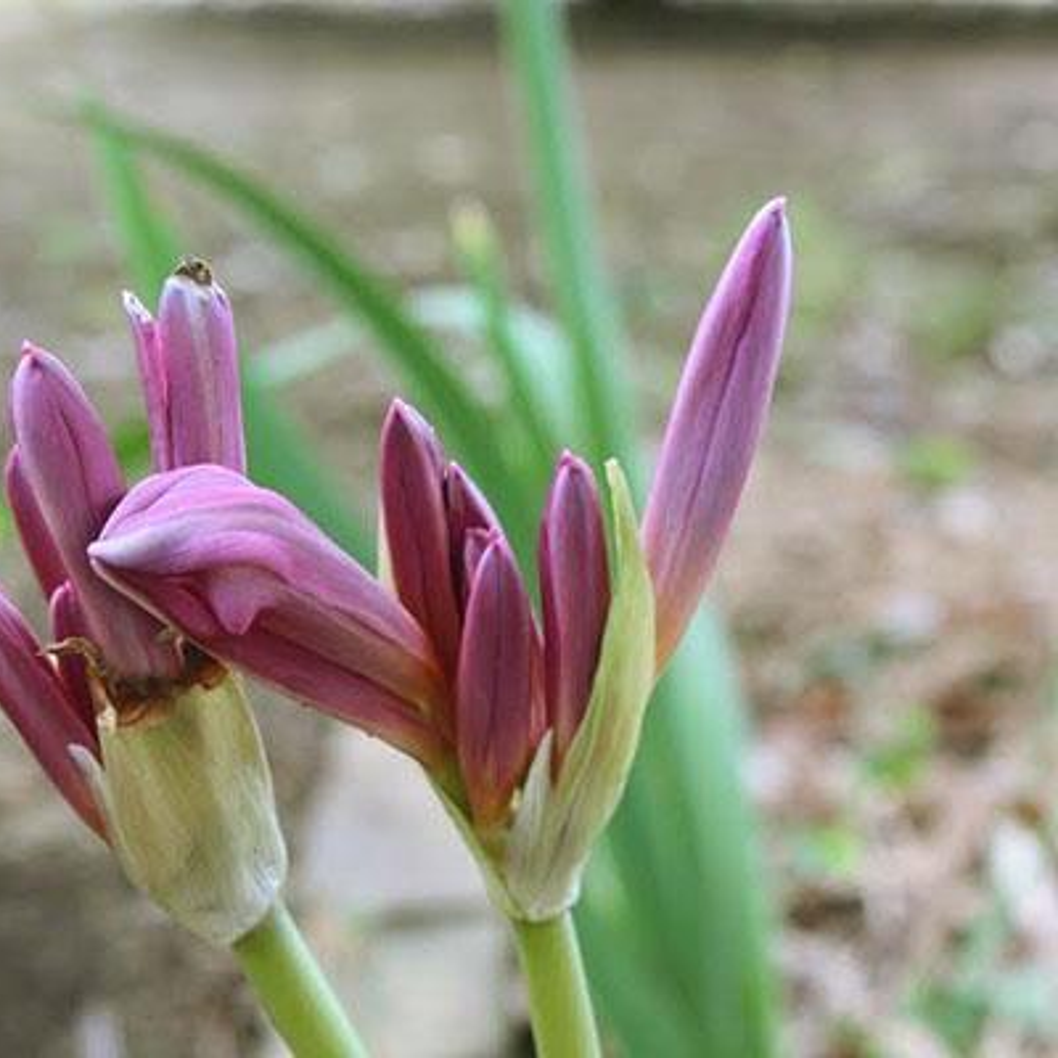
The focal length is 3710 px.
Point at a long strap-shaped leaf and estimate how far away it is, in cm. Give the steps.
Position in the image: (347, 289)
Edge pixels: (88, 104), (517, 506)
Apparent size = √((517 − 88)² + (506 − 104)²) = 588 px
Real size ≈ 10.5 cm
Depth = focal length × real size / apparent size = 3710 × 10.5 / 588 = 66.2 cm
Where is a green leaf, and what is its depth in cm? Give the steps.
Position in the image: (260, 400)
Edge pixels: (91, 104), (366, 564)
Apparent size = √((366 − 91)² + (564 − 104)²) = 536 px
Real size ≈ 9.5 cm
Depth = focal length × real size / apparent size = 3710 × 9.5 / 536 = 65.8 cm
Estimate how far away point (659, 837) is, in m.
0.747
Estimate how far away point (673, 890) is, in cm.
75.0
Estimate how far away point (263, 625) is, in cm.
33.8
